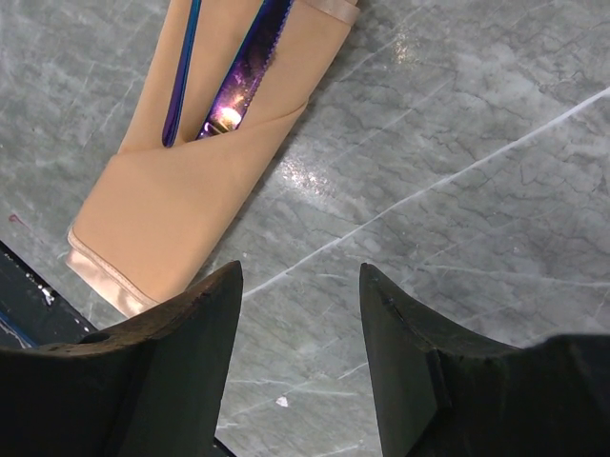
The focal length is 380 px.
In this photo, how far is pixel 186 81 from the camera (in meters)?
0.21

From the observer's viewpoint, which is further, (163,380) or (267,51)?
(267,51)

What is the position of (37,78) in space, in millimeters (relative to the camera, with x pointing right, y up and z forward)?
(-198, 107, 267)

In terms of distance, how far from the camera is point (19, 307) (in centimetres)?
33.3

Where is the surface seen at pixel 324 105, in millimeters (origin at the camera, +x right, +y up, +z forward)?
(7, 67, 205)

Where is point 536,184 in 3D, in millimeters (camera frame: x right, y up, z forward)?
(109, 21, 180)

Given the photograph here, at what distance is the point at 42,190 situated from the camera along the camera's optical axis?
0.957ft

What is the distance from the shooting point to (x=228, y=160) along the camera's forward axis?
208mm

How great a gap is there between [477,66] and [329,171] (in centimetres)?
9.0

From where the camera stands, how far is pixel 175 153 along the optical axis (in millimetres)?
218

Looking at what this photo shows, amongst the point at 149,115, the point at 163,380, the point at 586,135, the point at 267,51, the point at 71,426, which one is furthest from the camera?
the point at 149,115

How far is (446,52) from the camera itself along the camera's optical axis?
18.0 centimetres

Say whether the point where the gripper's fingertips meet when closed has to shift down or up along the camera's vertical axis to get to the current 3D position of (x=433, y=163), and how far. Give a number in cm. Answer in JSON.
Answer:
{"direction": "up", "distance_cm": 5.1}

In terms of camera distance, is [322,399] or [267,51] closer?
[267,51]

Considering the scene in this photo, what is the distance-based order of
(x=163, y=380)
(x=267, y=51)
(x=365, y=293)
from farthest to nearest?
(x=267, y=51) > (x=365, y=293) > (x=163, y=380)

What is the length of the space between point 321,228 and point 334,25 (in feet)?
0.35

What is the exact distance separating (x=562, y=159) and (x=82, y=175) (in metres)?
0.30

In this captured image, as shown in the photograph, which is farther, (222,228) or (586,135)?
(222,228)

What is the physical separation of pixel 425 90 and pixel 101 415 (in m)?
0.18

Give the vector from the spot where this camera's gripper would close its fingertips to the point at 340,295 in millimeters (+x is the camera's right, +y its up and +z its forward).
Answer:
(23, -23, 79)

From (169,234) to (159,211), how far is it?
1.5 cm

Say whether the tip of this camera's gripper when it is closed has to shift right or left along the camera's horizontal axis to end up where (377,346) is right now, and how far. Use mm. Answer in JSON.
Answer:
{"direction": "right", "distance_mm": 24}

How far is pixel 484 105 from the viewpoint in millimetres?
180

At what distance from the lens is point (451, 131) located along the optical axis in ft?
0.61

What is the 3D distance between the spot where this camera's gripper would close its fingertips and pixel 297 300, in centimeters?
9.4

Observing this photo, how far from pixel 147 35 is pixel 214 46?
62mm

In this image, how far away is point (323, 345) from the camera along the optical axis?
240 mm
